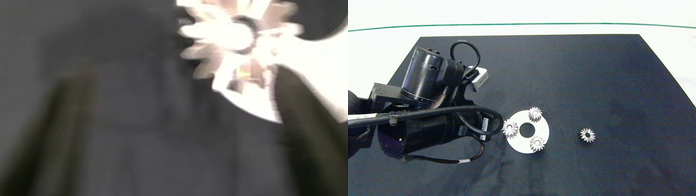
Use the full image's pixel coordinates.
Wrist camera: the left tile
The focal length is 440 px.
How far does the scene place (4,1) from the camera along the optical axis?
203mm

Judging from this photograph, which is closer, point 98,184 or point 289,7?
point 289,7

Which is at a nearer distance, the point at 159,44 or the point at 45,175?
the point at 45,175

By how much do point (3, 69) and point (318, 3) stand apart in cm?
16.3

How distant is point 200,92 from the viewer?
8.95 inches

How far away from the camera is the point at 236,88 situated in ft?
0.658

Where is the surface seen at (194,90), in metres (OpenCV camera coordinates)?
(0.010, -0.004, 0.226)

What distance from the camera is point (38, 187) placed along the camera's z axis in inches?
3.25

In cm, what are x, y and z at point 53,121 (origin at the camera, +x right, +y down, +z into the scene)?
(-2.7, 0.5, 9.6)

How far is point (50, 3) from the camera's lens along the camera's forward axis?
0.207 m

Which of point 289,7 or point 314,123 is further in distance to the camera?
point 289,7

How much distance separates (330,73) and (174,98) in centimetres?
7.9

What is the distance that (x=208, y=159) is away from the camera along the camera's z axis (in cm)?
23.4

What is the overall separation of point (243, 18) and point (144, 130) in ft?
0.245

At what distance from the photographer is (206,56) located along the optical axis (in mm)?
195

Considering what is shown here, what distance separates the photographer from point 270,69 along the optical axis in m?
0.202

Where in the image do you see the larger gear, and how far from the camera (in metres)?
(237, 38), 0.195 metres

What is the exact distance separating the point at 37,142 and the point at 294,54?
0.525 feet
